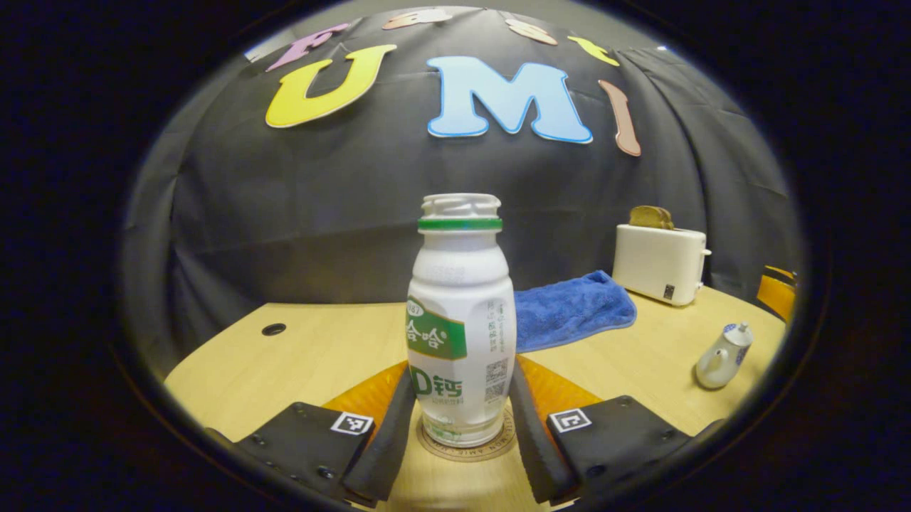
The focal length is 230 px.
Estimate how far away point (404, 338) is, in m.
0.322
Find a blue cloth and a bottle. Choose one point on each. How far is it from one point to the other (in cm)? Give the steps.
Blue cloth: at (567, 310), depth ≈ 30.2 cm
Bottle: at (460, 318), depth ≈ 8.7 cm
Offset across the image ≈ 17.6 cm
Depth offset = 30.2 − 8.7 = 21.5 cm
Total distance = √(offset across the image² + depth offset²) = √(17.6² + 21.5²) = 27.8 cm
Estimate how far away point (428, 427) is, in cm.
11.4
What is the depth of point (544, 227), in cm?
46.9
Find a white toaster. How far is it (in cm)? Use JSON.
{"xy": [643, 271], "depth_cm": 39.6}
